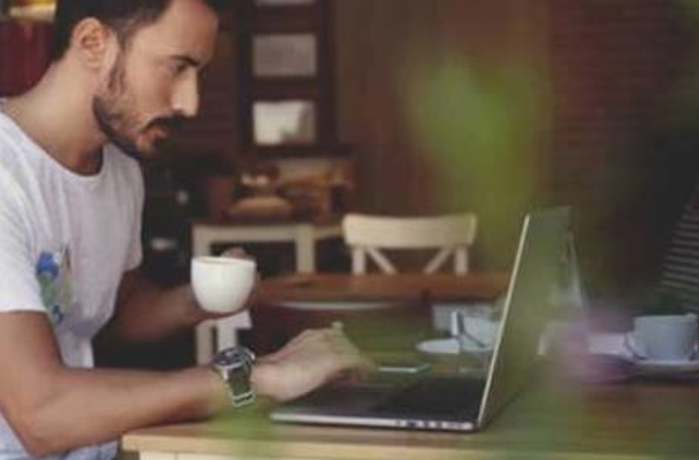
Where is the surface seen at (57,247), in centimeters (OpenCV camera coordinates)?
(-40, 2, 184)

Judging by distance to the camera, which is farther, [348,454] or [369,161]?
[369,161]

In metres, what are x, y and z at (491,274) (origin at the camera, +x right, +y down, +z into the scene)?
(0.41, 0.13, 3.95)

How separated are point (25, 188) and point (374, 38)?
6.05 meters

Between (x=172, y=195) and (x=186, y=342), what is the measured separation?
1014 millimetres

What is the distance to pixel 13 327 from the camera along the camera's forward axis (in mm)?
1562

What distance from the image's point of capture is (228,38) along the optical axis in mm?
7685

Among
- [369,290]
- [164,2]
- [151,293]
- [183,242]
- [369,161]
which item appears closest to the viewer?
[164,2]

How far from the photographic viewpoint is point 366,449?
4.57 ft

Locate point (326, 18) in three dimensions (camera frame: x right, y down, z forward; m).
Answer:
(-0.14, -1.22, 7.82)

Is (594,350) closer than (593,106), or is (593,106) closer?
(594,350)

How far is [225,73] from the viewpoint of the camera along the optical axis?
7723 mm

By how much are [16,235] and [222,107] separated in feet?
20.1

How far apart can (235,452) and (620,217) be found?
19 centimetres

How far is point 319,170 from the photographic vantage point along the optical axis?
7050 mm

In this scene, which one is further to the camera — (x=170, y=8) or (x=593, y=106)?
(x=593, y=106)

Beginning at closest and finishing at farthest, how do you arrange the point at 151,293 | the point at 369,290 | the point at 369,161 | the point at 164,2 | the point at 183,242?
1. the point at 164,2
2. the point at 151,293
3. the point at 369,290
4. the point at 183,242
5. the point at 369,161

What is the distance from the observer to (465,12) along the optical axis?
300 inches

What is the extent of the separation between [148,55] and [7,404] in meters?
0.54

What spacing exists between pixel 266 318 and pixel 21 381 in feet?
5.31

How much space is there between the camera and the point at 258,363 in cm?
157

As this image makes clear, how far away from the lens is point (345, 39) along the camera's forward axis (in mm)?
7747

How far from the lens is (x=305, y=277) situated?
4.01 meters
